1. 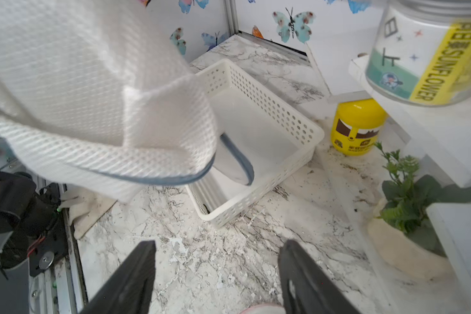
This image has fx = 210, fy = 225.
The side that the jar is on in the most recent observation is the right.
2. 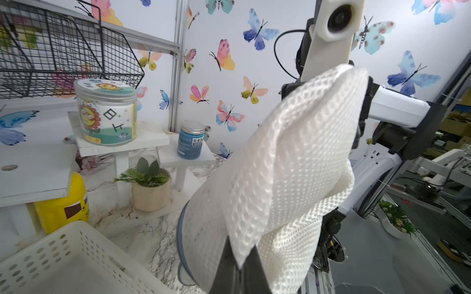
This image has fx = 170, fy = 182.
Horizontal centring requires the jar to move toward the right.
